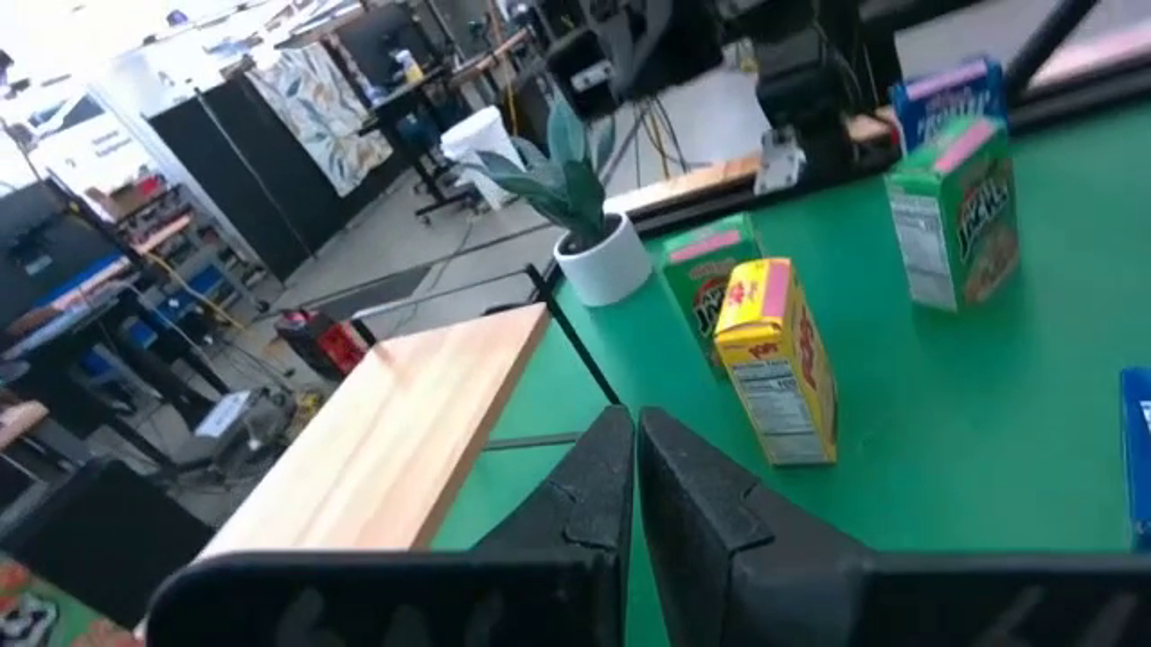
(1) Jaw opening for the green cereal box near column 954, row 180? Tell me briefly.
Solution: 8.9 centimeters or so.
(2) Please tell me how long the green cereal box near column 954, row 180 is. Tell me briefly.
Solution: around 12.6 centimeters
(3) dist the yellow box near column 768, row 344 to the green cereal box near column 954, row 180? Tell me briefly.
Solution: Roughly 17.6 centimeters.
